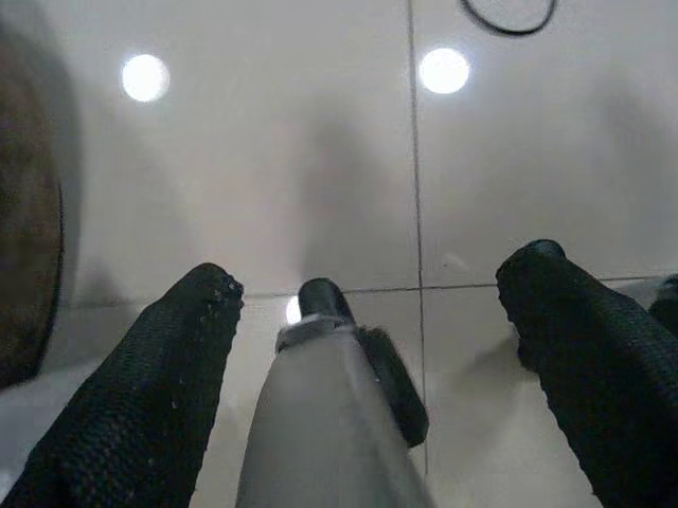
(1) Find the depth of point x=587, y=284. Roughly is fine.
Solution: 8 cm.
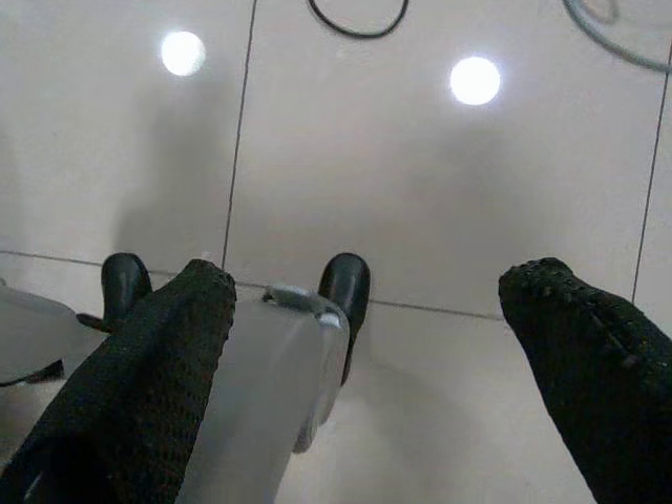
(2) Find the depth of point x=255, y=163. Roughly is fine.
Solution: 60 cm.
